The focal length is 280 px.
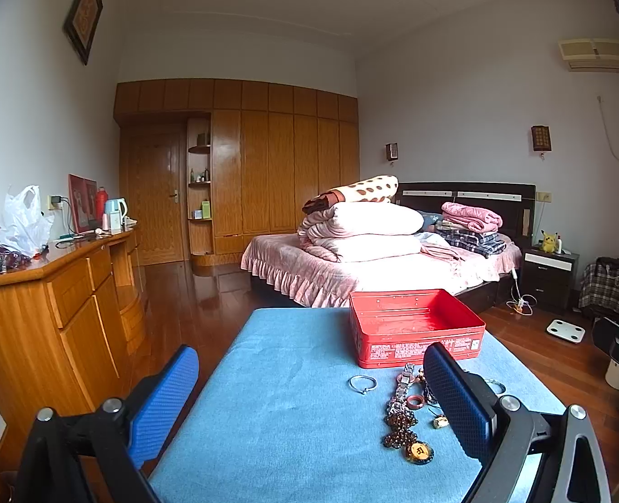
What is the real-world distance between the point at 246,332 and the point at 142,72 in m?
3.890

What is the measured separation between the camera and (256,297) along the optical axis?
2.403 meters

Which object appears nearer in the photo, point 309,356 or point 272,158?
point 309,356

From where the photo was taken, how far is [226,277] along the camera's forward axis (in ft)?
10.116

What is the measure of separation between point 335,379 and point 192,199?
359.7 cm

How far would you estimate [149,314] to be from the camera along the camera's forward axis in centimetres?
193.6

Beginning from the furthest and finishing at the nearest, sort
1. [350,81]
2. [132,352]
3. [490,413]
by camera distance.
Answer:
[350,81], [132,352], [490,413]

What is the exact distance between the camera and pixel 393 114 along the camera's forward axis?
3.472m

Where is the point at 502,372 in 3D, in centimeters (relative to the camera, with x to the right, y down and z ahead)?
(34.8, 21.3, 37.8)

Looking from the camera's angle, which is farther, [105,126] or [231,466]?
[105,126]

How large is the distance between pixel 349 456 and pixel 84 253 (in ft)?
3.456

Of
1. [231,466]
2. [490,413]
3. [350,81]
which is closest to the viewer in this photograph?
[490,413]

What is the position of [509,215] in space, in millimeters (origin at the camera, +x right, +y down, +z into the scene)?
(1922, -370, 2181)

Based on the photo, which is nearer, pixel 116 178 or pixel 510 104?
pixel 510 104

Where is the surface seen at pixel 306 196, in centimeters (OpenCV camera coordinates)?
(-4.2, -79.1, 395.7)

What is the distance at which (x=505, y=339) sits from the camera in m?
1.368

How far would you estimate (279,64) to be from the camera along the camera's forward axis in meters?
3.437

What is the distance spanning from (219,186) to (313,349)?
3.281m

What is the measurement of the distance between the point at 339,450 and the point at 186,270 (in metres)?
3.489

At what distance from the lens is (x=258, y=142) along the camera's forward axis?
3.529 metres

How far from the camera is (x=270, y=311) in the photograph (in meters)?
0.712

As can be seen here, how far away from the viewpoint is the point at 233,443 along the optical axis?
0.280 metres

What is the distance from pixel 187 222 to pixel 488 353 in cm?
395.9
